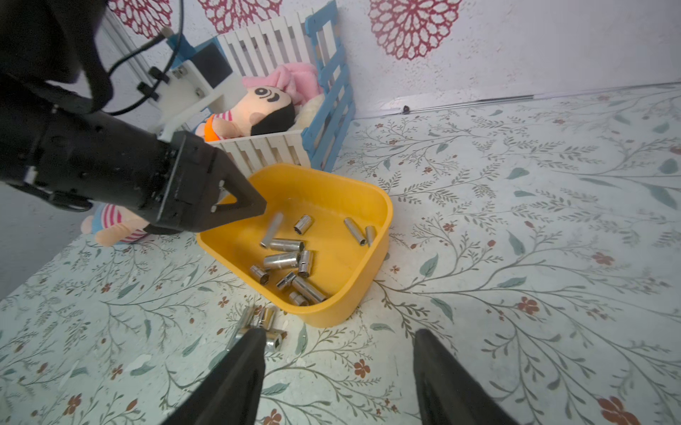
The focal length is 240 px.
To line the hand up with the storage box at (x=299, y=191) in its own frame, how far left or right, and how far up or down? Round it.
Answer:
It's 6 cm left and 6 cm down.
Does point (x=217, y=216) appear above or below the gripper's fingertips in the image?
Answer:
In the image, point (x=217, y=216) is above the gripper's fingertips.
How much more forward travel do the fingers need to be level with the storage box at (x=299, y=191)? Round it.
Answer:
That'd be 30 cm.
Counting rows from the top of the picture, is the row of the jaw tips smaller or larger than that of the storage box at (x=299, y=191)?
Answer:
The row number is larger for the jaw tips.
